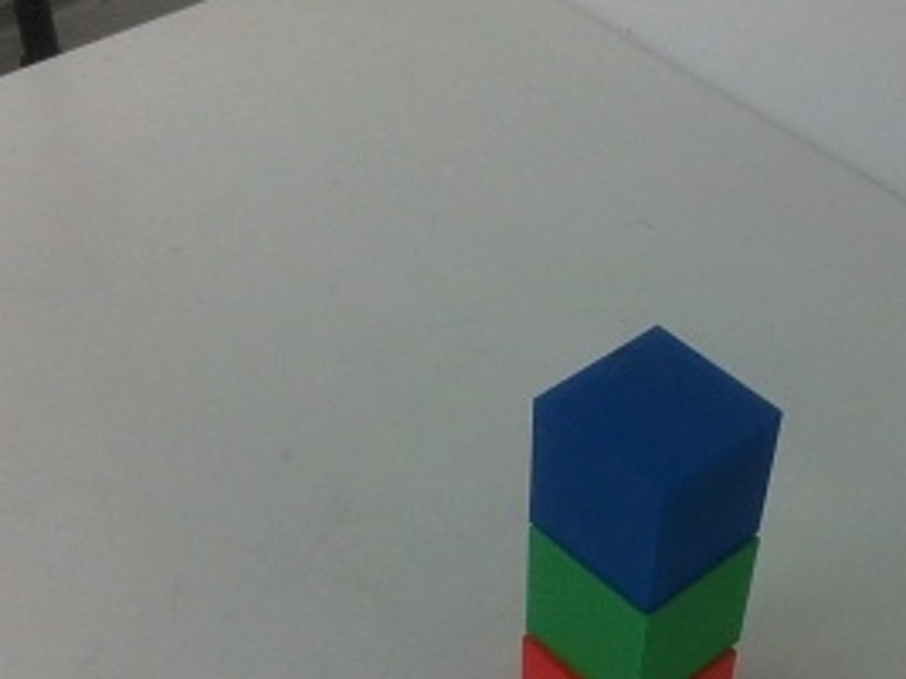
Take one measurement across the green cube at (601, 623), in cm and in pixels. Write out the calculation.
True size ≈ 6.7 cm
Endpoints: (526, 620), (740, 630)
Size in the image = √((740 - 526)² + (630 - 620)²) = 214 px
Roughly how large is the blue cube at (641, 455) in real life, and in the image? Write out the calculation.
True size ≈ 7.2 cm
Endpoints: (556, 386), (746, 540)
Size in the image = √((746 - 556)² + (540 - 386)²) = 245 px
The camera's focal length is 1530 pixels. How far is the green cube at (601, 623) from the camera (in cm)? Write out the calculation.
Depth = focal length × true size / size in the image = 1530 × 6.7 / 214 = 47.9 cm
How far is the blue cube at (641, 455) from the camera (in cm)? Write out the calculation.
Depth = focal length × true size / size in the image = 1530 × 7.2 / 245 = 45.0 cm
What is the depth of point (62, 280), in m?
0.66
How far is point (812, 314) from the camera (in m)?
0.70
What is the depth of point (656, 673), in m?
0.47
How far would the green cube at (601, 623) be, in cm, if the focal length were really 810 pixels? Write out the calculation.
Depth = focal length × true size / size in the image = 810 × 6.7 / 214 = 25.4 cm
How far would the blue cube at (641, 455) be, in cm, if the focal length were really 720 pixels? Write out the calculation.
Depth = focal length × true size / size in the image = 720 × 7.2 / 245 = 21.2 cm
